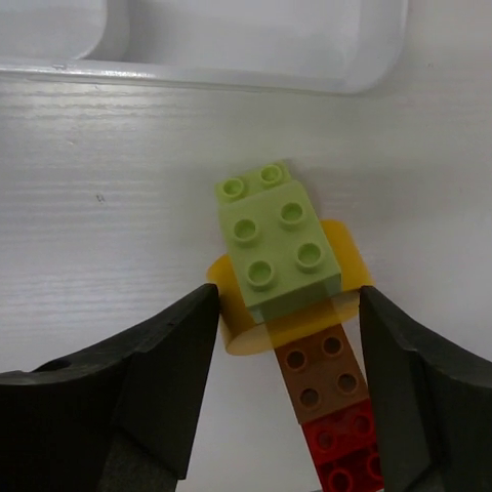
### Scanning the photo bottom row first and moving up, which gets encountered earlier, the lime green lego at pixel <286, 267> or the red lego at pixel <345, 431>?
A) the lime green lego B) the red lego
B) the red lego

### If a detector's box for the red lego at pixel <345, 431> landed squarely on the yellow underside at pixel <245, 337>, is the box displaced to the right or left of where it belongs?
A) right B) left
B) left

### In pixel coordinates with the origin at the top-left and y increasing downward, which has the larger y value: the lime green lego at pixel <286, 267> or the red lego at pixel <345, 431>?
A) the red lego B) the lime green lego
A) the red lego

